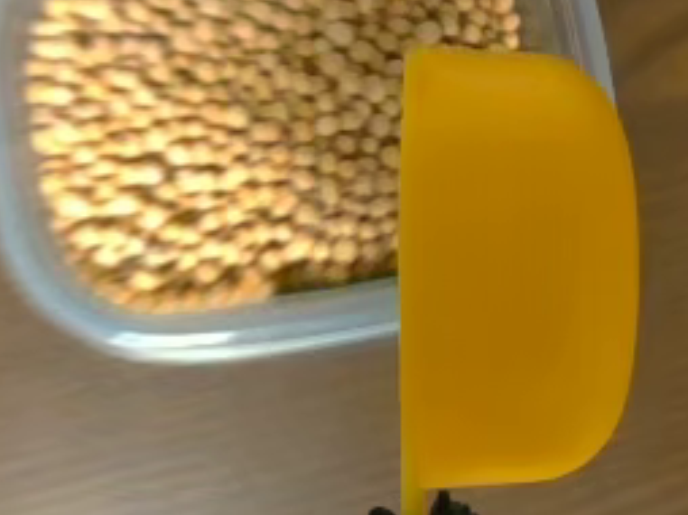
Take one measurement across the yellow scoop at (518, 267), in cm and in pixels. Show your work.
True size ≈ 5.0 cm
Endpoints: (518, 55), (518, 481)
Size in the image = 481 - 55 = 426 px
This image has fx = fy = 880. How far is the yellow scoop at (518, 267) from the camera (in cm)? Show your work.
Distance from the camera = focal length * true size / size in the image = 880 * 5.0 / 426 = 10.3 cm
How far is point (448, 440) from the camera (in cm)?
9.3
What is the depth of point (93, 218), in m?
0.225
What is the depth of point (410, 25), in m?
0.253
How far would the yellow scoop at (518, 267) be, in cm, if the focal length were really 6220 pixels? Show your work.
Distance from the camera = focal length * true size / size in the image = 6220 * 5.0 / 426 = 73.0 cm
